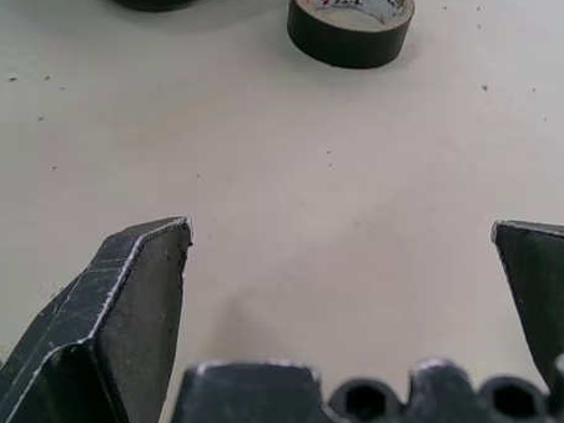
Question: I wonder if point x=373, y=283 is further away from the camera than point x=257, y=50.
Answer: no

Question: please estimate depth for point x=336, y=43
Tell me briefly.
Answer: Relative to the camera, point x=336, y=43 sits at a depth of 20.0 cm.

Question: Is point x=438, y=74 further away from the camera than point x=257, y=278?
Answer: yes

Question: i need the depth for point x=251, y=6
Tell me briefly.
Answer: In camera coordinates, point x=251, y=6 has a depth of 22.8 cm.

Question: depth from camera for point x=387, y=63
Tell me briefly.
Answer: Looking through the camera, point x=387, y=63 is about 21.4 cm away.

